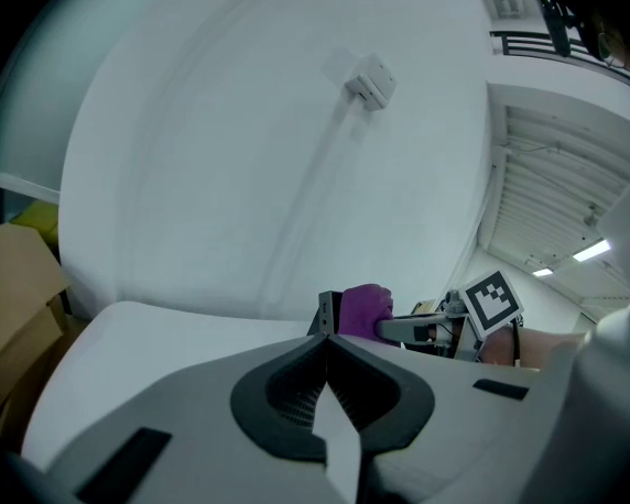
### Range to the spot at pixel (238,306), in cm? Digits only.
29.8

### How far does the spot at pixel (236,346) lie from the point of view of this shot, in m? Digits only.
0.211

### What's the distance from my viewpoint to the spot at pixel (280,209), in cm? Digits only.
27.5

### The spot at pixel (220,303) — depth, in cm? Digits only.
27.5

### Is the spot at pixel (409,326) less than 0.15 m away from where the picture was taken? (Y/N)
N

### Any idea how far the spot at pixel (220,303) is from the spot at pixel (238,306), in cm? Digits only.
3.5

